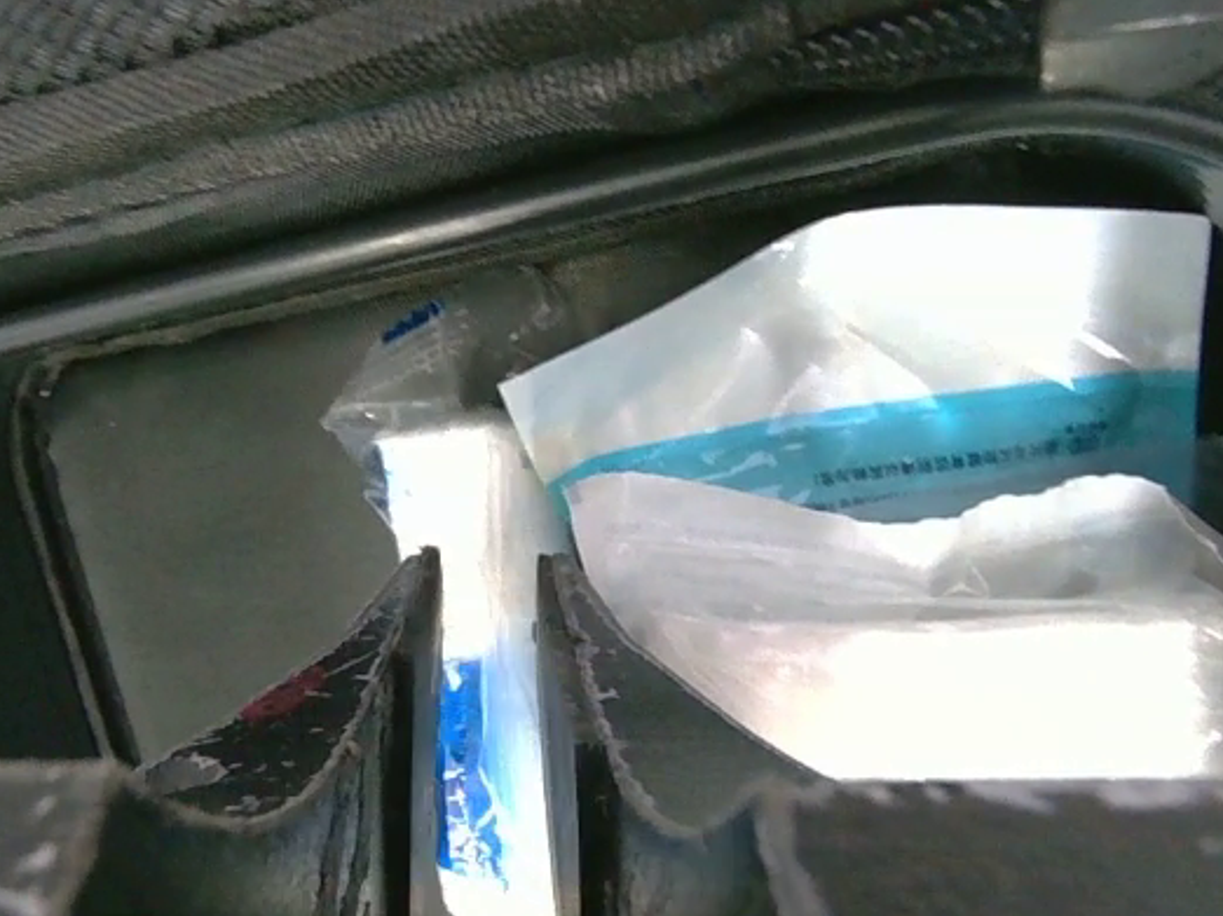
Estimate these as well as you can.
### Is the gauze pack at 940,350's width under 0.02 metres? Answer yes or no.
No.

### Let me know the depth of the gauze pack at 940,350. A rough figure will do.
From where the picture was taken, the gauze pack at 940,350 is about 13 centimetres away.

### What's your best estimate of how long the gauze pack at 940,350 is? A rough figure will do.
The physical length of the gauze pack at 940,350 comes to roughly 9 centimetres.

